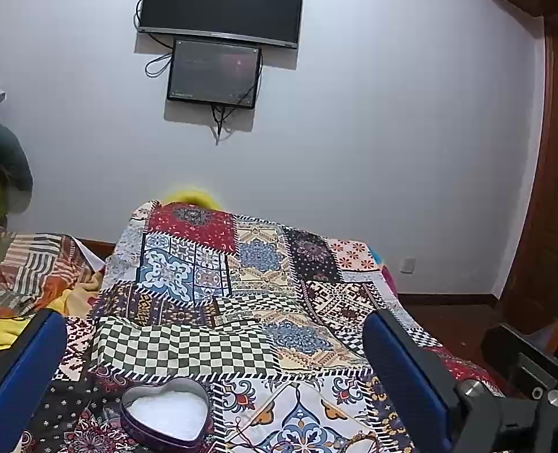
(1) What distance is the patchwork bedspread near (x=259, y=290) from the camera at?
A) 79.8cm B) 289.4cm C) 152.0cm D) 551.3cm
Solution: A
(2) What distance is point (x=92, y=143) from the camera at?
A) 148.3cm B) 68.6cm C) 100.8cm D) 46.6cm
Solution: A
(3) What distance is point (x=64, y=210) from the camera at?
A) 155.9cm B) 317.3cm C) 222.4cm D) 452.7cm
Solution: A
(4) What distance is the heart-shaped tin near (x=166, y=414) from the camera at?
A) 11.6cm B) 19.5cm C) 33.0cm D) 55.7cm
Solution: C
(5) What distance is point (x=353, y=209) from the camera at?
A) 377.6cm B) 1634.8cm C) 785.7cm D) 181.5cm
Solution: D
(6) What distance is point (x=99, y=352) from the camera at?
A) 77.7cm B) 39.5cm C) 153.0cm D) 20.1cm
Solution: B
